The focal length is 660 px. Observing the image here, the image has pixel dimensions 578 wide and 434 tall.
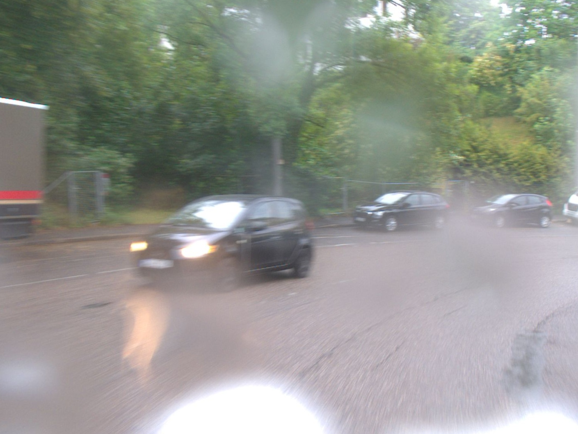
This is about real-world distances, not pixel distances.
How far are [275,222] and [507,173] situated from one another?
2459cm

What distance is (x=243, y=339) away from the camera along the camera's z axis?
7.31 meters

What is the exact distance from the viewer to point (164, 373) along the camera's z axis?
5.87 m

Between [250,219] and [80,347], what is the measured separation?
5190mm

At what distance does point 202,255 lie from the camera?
35.1ft

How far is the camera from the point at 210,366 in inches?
245

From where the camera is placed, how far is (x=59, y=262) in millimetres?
13458

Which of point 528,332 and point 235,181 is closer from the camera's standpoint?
point 528,332

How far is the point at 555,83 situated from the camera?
131 ft

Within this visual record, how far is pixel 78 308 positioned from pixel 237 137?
18685 mm

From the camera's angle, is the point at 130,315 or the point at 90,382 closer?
the point at 90,382

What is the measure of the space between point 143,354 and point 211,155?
67.9ft

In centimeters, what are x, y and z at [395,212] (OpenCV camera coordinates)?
(406, -17, 2515)

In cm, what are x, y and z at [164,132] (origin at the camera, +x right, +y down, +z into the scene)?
(-560, -363, 3023)

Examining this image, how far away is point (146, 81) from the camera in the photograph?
3074 cm

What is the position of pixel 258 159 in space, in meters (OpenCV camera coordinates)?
(-1.23, -2.22, 26.96)

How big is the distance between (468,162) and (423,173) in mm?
3023

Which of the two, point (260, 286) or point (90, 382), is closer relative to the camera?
point (90, 382)

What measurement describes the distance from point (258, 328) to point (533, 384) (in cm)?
323

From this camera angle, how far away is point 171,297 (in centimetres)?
1038

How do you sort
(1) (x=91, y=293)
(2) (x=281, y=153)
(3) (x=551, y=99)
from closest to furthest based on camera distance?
(1) (x=91, y=293) → (2) (x=281, y=153) → (3) (x=551, y=99)

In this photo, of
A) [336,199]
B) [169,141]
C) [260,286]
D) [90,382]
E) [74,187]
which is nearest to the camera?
[90,382]

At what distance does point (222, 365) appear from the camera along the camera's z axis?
6.18 meters
